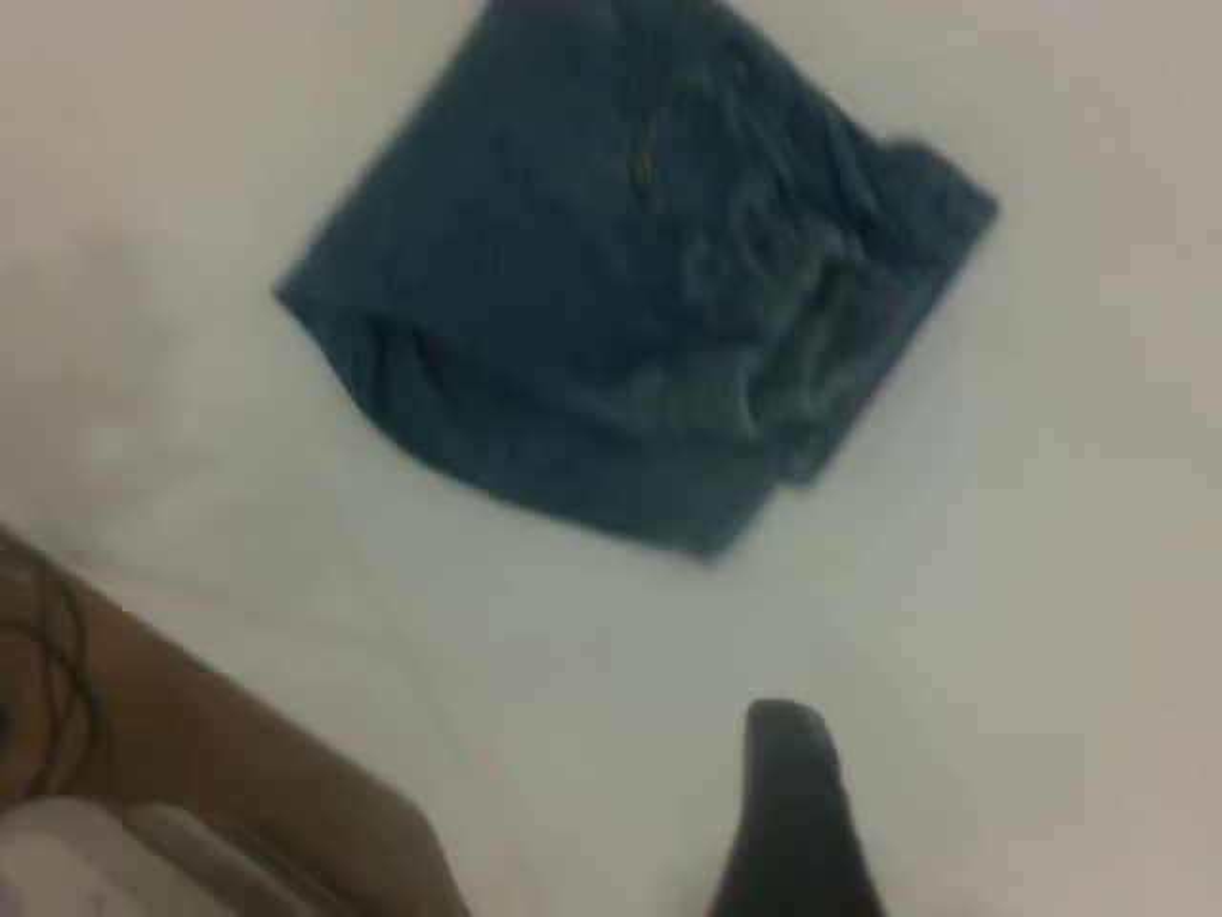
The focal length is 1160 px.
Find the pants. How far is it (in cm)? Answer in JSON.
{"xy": [629, 268], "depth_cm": 58.1}
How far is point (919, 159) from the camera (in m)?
0.60
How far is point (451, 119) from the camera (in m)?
0.61
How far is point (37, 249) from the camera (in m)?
0.60
